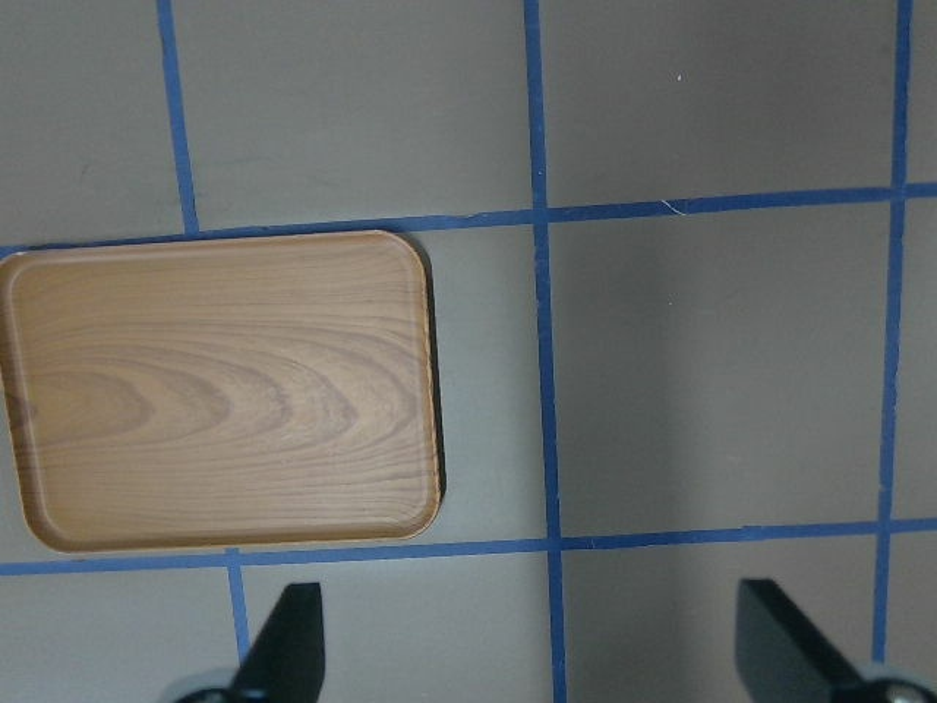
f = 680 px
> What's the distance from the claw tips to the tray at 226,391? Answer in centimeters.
38.5
